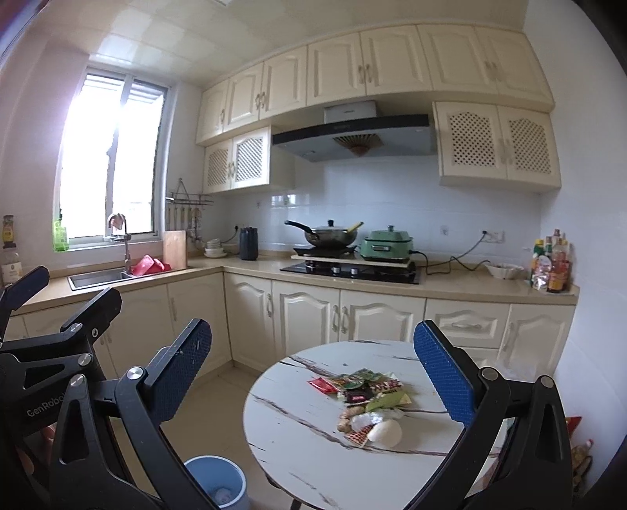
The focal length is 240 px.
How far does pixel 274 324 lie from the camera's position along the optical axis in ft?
4.398

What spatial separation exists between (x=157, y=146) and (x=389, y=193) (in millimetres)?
1889

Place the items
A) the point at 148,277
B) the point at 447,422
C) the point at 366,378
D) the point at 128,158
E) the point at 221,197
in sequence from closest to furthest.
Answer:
the point at 447,422
the point at 366,378
the point at 148,277
the point at 128,158
the point at 221,197

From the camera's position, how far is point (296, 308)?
1.254 meters

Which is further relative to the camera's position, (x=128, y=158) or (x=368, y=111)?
(x=128, y=158)

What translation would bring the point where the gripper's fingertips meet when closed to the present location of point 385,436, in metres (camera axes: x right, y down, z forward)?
(0.123, 0.260, 0.167)

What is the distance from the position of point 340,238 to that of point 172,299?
0.983m

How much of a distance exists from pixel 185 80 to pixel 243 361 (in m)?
2.462

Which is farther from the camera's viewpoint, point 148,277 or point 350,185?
point 350,185

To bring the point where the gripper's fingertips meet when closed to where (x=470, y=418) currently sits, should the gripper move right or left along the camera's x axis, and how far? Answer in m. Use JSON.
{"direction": "right", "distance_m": 0.054}

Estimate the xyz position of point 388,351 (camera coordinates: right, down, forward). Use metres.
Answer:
(0.221, 0.275, 0.615)

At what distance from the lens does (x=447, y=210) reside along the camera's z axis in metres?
1.346

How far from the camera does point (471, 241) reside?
1285mm

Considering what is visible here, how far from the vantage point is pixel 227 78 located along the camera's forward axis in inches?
64.67

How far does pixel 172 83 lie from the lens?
1.577 m

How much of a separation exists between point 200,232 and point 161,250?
0.453 m

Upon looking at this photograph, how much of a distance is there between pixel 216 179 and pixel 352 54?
4.645ft

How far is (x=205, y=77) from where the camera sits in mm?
1645

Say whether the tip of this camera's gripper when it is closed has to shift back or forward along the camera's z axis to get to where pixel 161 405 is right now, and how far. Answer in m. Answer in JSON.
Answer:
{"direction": "back", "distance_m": 0.069}

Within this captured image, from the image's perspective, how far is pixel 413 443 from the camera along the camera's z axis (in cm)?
28.4

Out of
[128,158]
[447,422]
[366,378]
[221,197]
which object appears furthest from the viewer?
[221,197]

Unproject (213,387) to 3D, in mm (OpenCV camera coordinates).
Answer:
(-630, 878, 1331)

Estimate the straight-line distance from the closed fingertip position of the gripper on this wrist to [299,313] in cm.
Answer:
115.6

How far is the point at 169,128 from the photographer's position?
1571 mm

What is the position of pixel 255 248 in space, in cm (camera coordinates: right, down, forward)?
(-38.8, -3.5, 173.2)

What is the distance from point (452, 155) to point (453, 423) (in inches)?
46.95

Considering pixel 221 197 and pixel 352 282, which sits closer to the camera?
pixel 352 282
